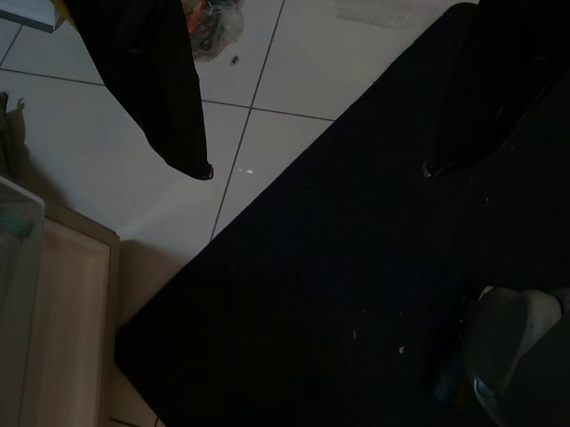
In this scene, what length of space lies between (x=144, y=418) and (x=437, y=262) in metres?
0.520

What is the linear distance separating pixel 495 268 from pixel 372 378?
0.852ft

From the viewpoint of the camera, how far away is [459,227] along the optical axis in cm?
59.6

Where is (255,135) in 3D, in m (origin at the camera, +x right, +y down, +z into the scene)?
(-0.056, -0.146, 0.691)

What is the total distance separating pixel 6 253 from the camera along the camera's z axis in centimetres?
31.3

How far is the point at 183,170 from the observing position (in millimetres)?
102

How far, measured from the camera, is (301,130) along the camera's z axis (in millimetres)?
684

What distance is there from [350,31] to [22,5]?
0.740 m

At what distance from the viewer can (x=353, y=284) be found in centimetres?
58.7

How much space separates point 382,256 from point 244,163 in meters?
0.293

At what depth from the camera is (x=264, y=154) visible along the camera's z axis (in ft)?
2.220

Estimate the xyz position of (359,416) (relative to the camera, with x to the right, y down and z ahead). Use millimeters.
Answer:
(110, 299, 534)

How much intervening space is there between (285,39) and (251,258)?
45.4 centimetres

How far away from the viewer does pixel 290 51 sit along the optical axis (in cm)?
73.9

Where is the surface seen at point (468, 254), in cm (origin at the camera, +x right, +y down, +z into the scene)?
(29.4, 6.6, 58.2)

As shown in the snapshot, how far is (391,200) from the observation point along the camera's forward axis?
0.622m

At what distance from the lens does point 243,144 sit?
2.256 feet

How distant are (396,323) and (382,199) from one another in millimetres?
205
